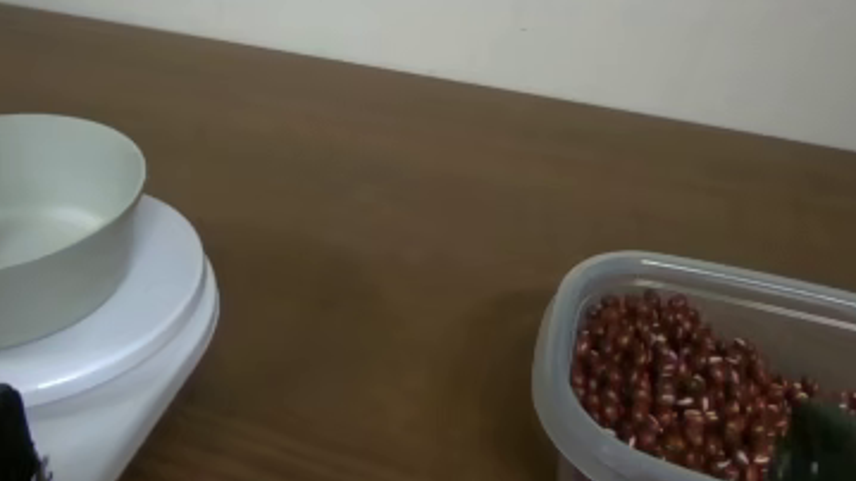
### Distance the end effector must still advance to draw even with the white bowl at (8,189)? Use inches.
9.6

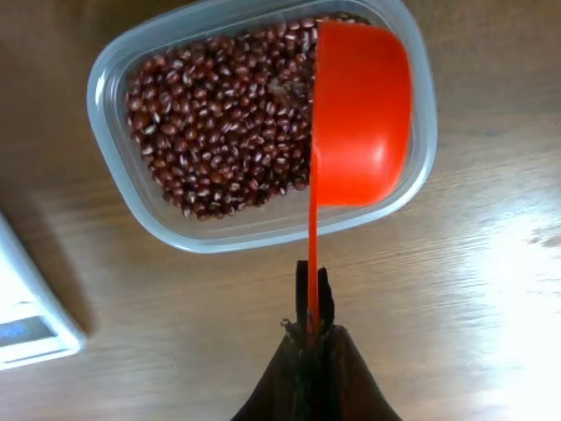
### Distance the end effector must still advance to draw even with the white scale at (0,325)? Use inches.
6.7

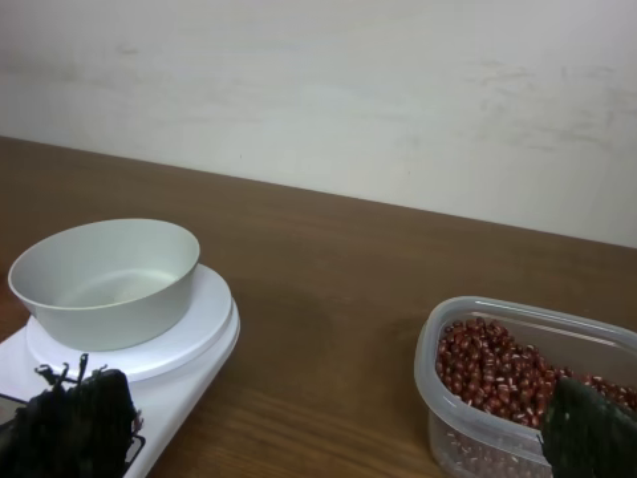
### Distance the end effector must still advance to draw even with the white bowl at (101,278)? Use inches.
9.1

